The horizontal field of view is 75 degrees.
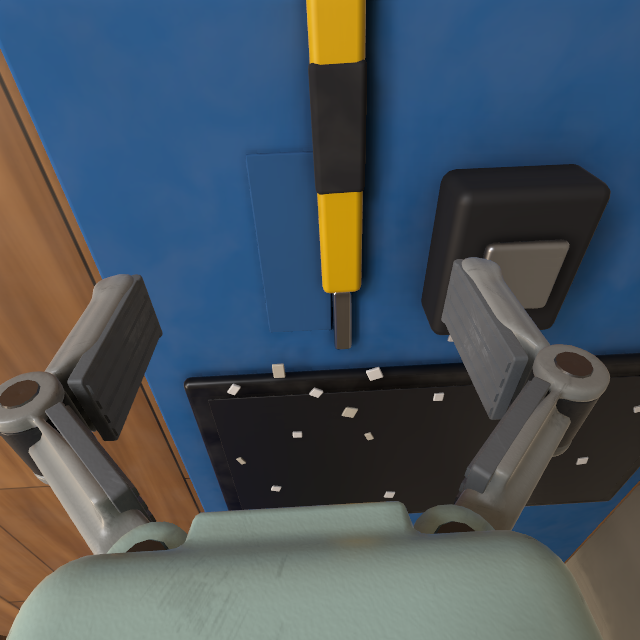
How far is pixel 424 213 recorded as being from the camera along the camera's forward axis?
0.273m

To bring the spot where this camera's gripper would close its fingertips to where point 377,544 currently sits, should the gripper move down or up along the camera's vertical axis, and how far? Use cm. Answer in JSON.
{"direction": "down", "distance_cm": 3.7}

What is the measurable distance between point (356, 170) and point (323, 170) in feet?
0.063

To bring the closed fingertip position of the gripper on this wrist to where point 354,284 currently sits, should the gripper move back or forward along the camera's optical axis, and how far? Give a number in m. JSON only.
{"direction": "forward", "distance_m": 0.156}

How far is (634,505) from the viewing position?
5.426 feet

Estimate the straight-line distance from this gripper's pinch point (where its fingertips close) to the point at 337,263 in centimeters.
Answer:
14.8

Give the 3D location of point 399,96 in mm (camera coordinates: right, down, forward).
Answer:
(44, -123, 228)

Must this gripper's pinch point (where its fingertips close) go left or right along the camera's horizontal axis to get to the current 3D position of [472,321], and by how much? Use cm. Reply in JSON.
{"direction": "right", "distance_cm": 5.0}

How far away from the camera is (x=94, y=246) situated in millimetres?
277

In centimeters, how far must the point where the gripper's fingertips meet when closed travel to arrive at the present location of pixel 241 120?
14.6

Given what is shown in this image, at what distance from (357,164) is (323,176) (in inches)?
0.81

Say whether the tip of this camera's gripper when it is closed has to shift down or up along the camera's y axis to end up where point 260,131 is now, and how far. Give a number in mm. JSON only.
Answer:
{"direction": "up", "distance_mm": 100}

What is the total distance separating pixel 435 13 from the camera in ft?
0.671

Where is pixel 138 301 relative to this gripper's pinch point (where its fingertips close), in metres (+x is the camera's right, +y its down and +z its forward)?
(-0.048, 0.002, -0.013)

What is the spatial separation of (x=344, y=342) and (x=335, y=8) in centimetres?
21.6

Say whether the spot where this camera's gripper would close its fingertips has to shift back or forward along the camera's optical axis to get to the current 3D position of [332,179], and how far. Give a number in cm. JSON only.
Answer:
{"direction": "forward", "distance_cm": 10.5}

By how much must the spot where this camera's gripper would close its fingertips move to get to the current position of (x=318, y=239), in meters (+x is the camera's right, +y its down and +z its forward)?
(0.005, -0.047, 0.143)

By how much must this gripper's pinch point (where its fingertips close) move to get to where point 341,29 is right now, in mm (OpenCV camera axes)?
(16, -130, 60)

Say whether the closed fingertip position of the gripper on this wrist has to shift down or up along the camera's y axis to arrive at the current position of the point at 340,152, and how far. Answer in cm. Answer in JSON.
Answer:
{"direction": "up", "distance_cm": 8.6}

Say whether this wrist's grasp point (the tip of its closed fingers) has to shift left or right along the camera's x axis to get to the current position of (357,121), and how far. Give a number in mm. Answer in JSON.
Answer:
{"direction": "right", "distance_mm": 26}
